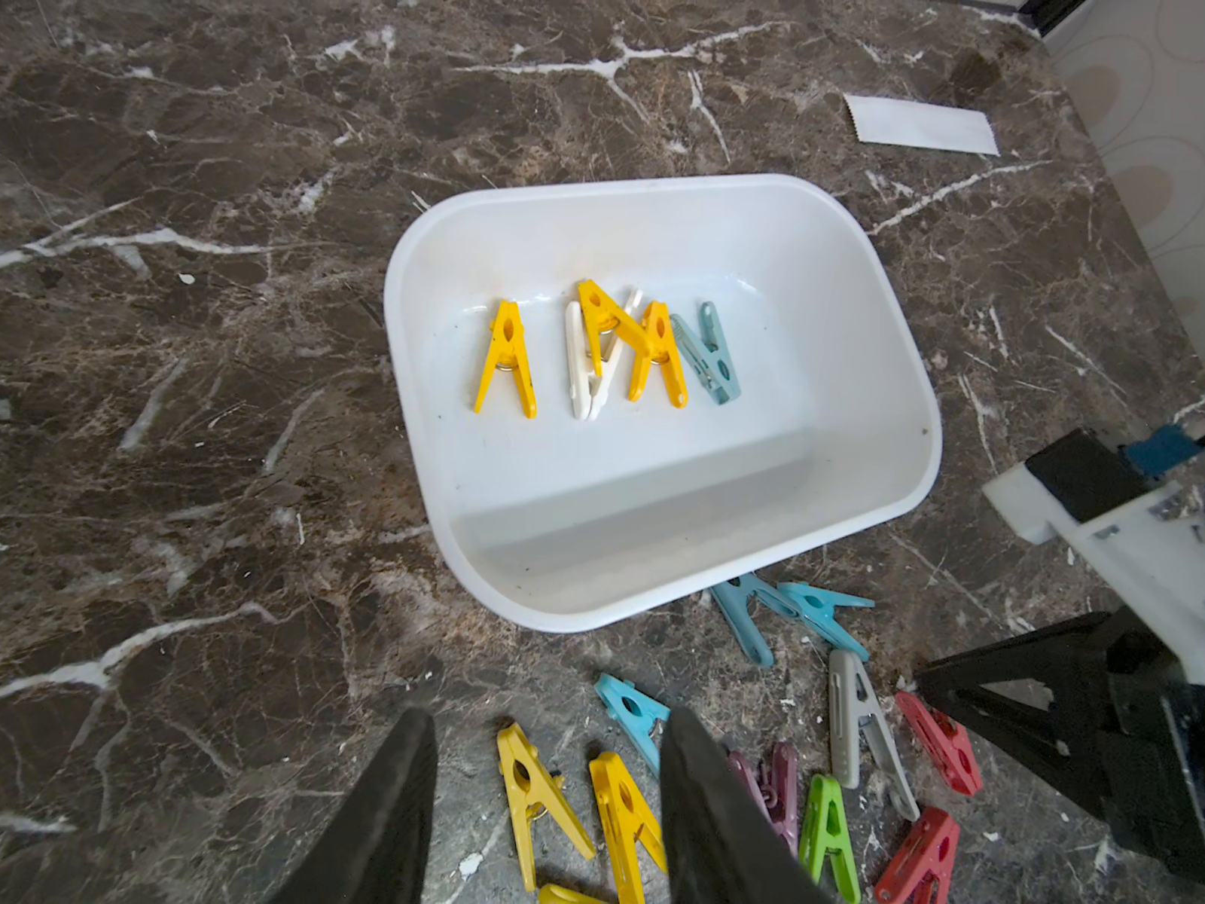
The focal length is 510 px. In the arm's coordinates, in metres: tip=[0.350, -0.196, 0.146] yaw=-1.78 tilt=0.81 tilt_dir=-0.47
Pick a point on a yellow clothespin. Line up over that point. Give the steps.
Yellow clothespin: at (535, 795)
Going straight down, the gripper lands at: (463, 675)
Gap right in the picture: about 0.029 m
Gap up in the picture: about -0.042 m
Picture right, in the arm's axes = (cos(yaw), sin(yaw)) = (cos(-1.78), sin(-1.78)) = (-0.208, -0.978)
Picture up, in the arm's axes = (-sin(yaw), cos(yaw)) = (0.978, -0.208)
Move = gap right * picture right + gap up * picture up = 0.029 * (-0.208, -0.978) + (-0.042) * (0.978, -0.208) = (-0.047, -0.020) m
Goal = tip + move = (0.350, -0.196) + (-0.047, -0.020) = (0.303, -0.216) m
Length of the move = sqrt((-0.047)^2 + (-0.020)^2) = 0.051 m
Lined up before moving (within 0.02 m)? 0.051 >= 0.02, so no
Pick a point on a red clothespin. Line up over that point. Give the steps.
Red clothespin: at (941, 732)
Going straight down, the gripper lands at: (463, 675)
Gap right in the picture: about 0.247 m
Gap up in the picture: about -0.032 m
Picture right, in the arm's axes = (cos(yaw), sin(yaw)) = (cos(-1.78), sin(-1.78)) = (-0.208, -0.978)
Picture up, in the arm's axes = (-sin(yaw), cos(yaw)) = (0.978, -0.208)
Move = gap right * picture right + gap up * picture up = 0.247 * (-0.208, -0.978) + (-0.032) * (0.978, -0.208) = (-0.083, -0.235) m
Goal = tip + move = (0.350, -0.196) + (-0.083, -0.235) = (0.267, -0.431) m
Length of the move = sqrt((-0.083)^2 + (-0.235)^2) = 0.249 m
Lined up before moving (within 0.02 m)? 0.249 >= 0.02, so no
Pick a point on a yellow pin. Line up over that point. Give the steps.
Yellow pin: at (630, 823)
Going straight down, the gripper lands at: (463, 675)
Gap right in the picture: about 0.070 m
Gap up in the picture: about -0.055 m
Picture right, in the arm's axes = (cos(yaw), sin(yaw)) = (cos(-1.78), sin(-1.78)) = (-0.208, -0.978)
Picture up, in the arm's axes = (-sin(yaw), cos(yaw)) = (0.978, -0.208)
Move = gap right * picture right + gap up * picture up = 0.070 * (-0.208, -0.978) + (-0.055) * (0.978, -0.208) = (-0.068, -0.057) m
Goal = tip + move = (0.350, -0.196) + (-0.068, -0.057) = (0.282, -0.253) m
Length of the move = sqrt((-0.068)^2 + (-0.057)^2) = 0.089 m
Lined up before moving (within 0.02 m)? 0.089 >= 0.02, so no
